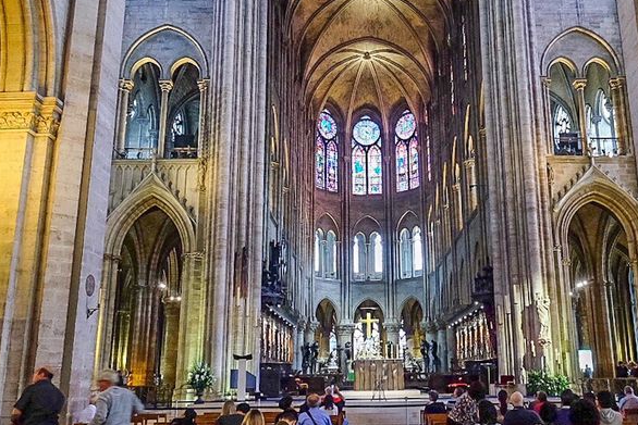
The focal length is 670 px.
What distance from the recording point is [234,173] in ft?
65.9

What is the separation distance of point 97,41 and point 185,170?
412 inches

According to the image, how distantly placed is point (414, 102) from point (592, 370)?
25.0 meters

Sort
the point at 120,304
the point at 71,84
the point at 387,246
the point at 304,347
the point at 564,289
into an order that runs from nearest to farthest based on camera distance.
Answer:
the point at 71,84, the point at 564,289, the point at 120,304, the point at 304,347, the point at 387,246

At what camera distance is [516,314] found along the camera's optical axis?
1883cm

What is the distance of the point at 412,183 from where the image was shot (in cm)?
4409

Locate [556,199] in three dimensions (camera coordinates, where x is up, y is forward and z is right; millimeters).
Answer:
(396, 19263, 7096)

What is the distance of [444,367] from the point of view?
1348 inches

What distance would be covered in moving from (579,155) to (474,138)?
597 cm

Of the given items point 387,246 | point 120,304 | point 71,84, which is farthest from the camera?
point 387,246

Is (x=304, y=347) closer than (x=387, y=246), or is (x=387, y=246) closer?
(x=304, y=347)

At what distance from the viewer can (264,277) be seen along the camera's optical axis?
72.1 ft

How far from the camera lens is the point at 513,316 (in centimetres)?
1896

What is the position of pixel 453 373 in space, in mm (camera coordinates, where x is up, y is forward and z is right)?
(-6391, 26324, 5421)

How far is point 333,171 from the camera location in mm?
45509

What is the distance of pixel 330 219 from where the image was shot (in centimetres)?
4417

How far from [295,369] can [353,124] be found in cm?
2108

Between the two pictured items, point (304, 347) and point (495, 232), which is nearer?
point (495, 232)

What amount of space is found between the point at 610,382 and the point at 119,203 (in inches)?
651

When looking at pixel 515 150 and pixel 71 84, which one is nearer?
pixel 71 84

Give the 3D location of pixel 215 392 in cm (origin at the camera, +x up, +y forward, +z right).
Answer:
(-484, 1828, -273)

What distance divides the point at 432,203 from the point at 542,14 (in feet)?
60.3

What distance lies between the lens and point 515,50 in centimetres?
2004
